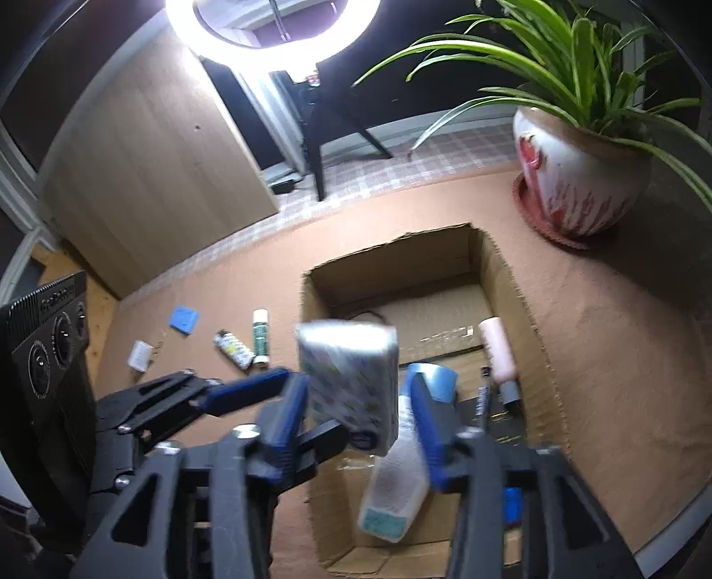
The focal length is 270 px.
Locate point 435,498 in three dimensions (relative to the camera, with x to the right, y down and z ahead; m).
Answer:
(0.063, 0.152, 0.176)

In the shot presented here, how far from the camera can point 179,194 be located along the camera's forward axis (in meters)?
0.39

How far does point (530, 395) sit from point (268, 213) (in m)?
0.46

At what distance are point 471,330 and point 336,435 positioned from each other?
0.565 feet

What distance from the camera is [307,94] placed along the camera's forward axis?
1.002 feet

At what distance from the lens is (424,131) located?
0.44m

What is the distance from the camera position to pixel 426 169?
381mm

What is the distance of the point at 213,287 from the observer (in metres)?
0.40

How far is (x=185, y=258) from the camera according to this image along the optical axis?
498mm

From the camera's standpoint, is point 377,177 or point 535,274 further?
point 377,177

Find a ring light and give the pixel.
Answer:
(271, 26)

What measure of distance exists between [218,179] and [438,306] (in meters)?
0.40

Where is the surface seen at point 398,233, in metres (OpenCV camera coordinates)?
(0.051, -0.092, 0.327)

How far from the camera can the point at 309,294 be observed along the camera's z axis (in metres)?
0.25

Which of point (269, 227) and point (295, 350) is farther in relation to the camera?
point (269, 227)

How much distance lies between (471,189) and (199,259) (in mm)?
495

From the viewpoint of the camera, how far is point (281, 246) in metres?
0.39

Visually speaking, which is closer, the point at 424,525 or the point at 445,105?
the point at 424,525
